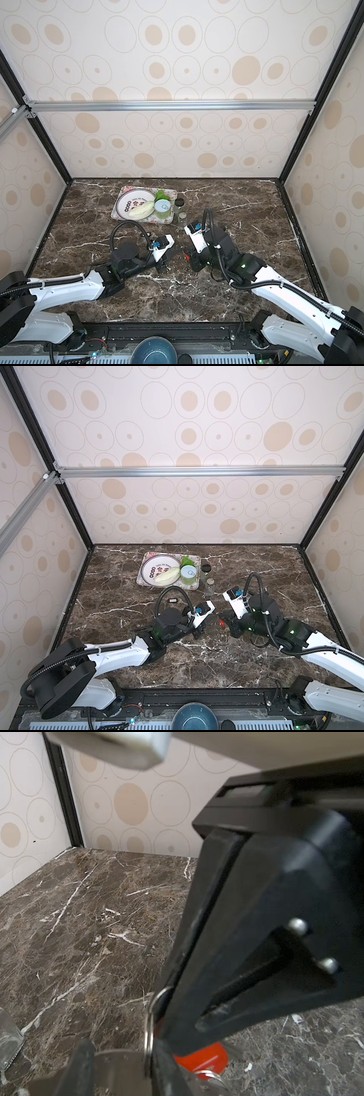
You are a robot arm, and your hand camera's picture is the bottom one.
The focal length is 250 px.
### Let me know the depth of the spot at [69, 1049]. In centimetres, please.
26.9 centimetres

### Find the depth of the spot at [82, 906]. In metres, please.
0.476 metres

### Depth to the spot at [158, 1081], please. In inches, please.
2.9 inches

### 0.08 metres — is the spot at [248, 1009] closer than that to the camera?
No

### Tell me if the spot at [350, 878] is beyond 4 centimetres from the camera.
Yes

